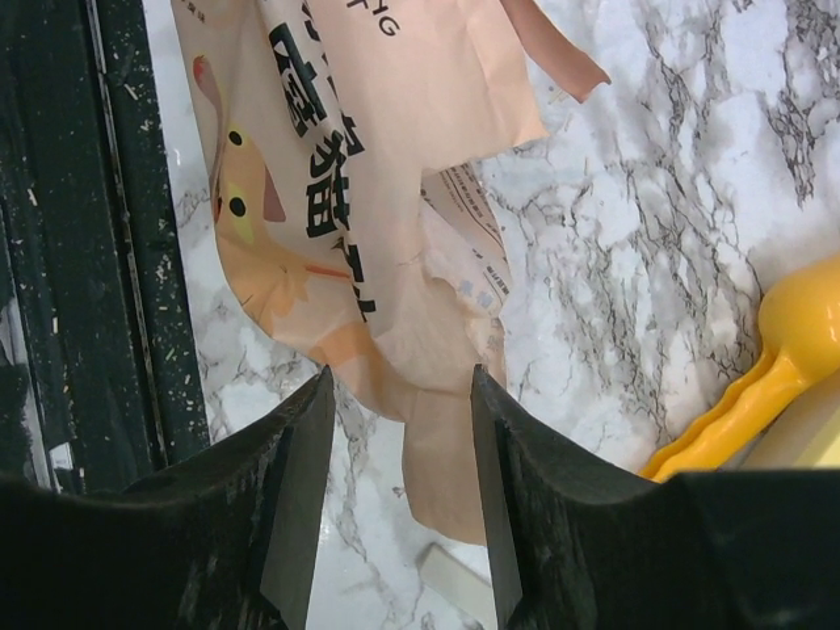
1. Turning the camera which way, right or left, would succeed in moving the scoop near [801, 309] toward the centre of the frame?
right
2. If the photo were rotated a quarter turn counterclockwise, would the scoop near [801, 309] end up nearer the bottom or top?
top
